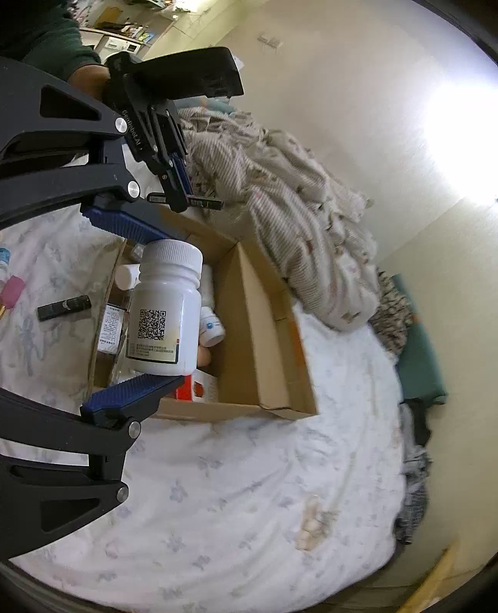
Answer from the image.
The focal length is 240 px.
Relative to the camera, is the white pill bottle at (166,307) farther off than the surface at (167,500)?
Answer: no
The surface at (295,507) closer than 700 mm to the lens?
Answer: yes
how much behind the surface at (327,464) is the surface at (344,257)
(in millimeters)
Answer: 397 mm
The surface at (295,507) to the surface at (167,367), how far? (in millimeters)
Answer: 364 mm
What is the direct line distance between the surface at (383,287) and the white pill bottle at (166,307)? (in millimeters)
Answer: 1223 mm
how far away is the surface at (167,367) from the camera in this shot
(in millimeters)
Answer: 94 mm
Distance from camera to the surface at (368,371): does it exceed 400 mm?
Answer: yes
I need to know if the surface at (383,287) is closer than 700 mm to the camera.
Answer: no
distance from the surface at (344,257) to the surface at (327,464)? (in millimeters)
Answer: 659 mm
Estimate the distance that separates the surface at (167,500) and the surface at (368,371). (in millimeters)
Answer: 741 mm
